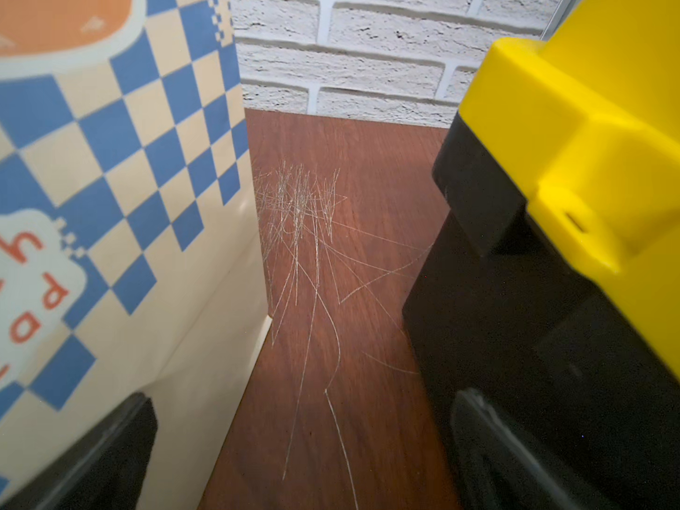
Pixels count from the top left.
**Question:** Tell me the gap between the fingertips and the tall white checkered paper bag at (67, 260). A rough figure will do.
**Answer:** 7 cm

